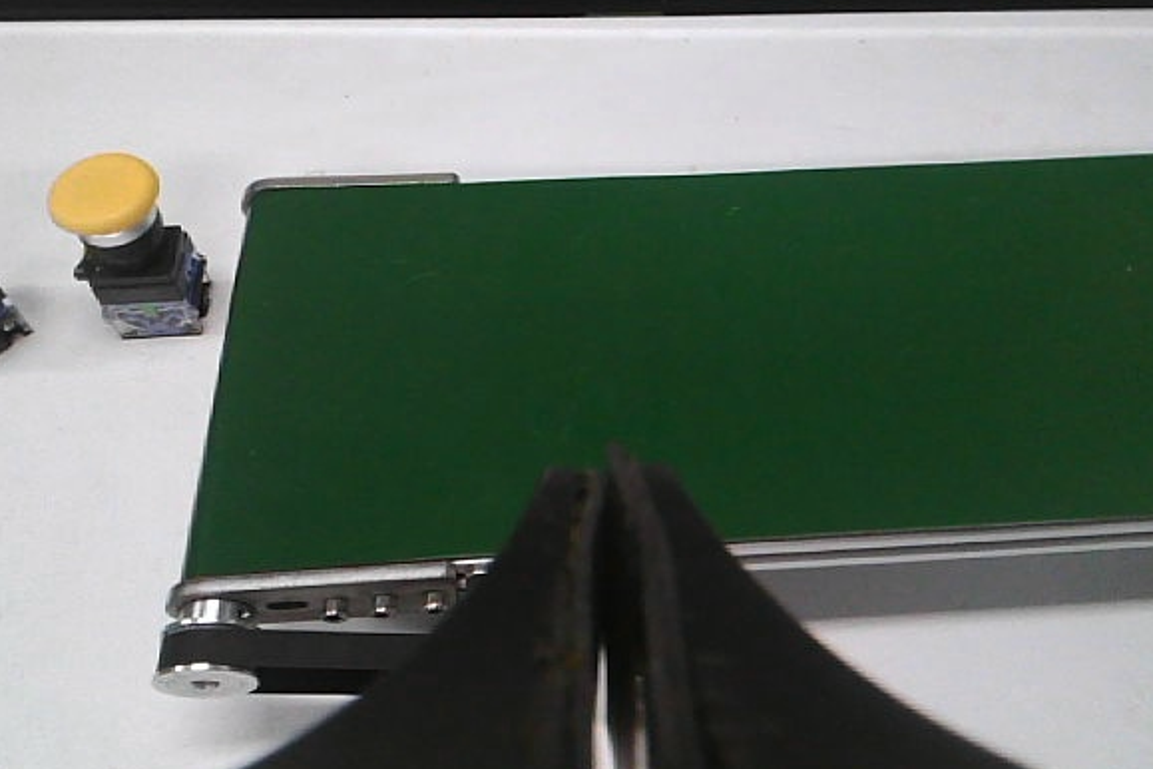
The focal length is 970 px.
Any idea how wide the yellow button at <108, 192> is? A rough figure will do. Approximately 4 centimetres.
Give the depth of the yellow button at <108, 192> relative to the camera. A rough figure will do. Approximately 36 centimetres.
